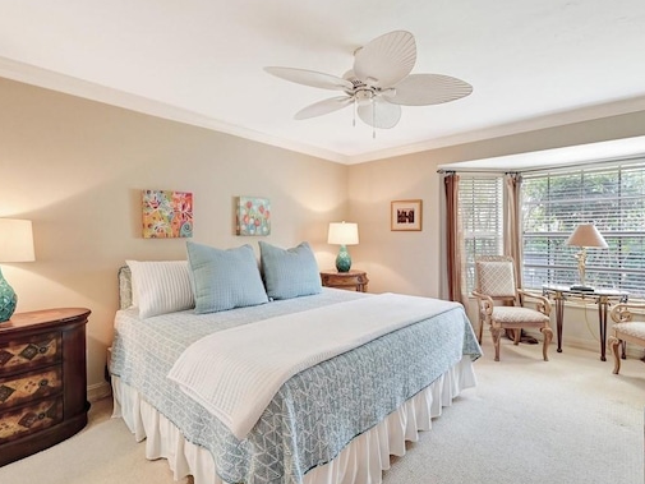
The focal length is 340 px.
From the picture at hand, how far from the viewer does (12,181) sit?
2405 millimetres

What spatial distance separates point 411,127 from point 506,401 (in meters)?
2.79

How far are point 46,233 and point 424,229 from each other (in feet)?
12.8

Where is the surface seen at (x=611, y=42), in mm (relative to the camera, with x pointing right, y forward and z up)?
(1799, 2046, 1242)

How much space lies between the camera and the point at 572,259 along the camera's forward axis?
4.13m

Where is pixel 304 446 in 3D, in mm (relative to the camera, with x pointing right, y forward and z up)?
(-73, 1443, -859)

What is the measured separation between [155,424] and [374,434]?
50.9 inches

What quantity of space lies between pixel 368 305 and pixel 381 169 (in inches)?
107

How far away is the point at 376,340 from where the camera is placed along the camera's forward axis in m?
1.98

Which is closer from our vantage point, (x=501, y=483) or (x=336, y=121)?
(x=501, y=483)

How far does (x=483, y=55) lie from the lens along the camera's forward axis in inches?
86.5

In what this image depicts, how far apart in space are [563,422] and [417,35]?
2.82 m

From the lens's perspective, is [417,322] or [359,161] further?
[359,161]

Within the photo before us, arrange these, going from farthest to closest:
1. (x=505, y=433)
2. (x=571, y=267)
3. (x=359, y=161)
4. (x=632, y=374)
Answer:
1. (x=359, y=161)
2. (x=571, y=267)
3. (x=632, y=374)
4. (x=505, y=433)

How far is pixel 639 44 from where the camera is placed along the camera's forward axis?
2050 mm

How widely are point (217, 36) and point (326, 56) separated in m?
0.68

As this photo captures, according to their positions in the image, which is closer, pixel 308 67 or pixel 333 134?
pixel 308 67

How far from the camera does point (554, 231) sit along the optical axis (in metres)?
4.24

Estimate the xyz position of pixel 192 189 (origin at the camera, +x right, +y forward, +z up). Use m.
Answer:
(-1.28, 3.36, 0.52)

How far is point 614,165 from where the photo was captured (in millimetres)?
3819

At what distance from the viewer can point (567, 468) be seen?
195cm

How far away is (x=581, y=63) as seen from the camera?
2.29 meters

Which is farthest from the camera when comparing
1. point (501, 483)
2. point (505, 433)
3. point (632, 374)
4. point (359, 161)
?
point (359, 161)
